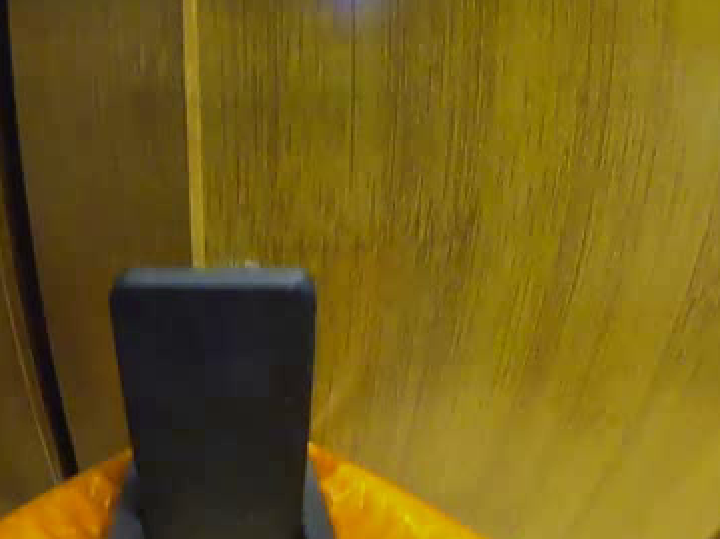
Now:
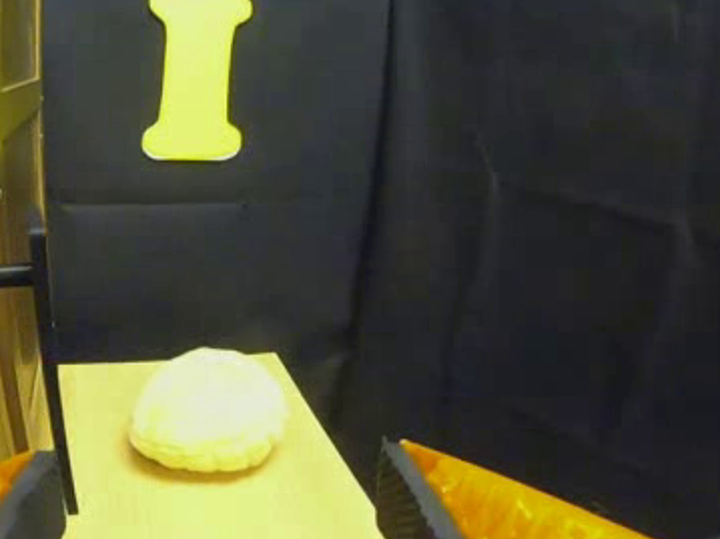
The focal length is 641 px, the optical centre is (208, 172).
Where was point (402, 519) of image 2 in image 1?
on the gripper
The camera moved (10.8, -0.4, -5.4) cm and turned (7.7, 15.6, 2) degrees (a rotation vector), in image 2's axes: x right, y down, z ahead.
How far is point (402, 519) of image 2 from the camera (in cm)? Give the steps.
In image 1: it moves with the camera, so can't triangulate
Depth by eye ≈ 11.8 cm
